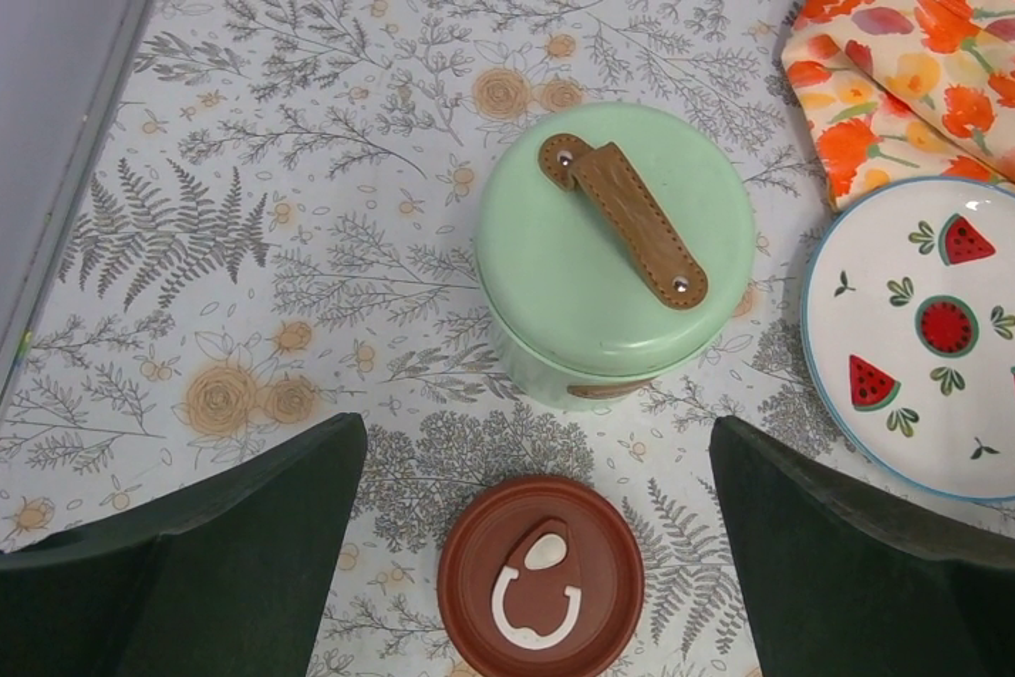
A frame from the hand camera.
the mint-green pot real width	10.4 centimetres.
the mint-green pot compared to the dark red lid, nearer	The mint-green pot.
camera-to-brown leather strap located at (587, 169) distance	20.9 centimetres.
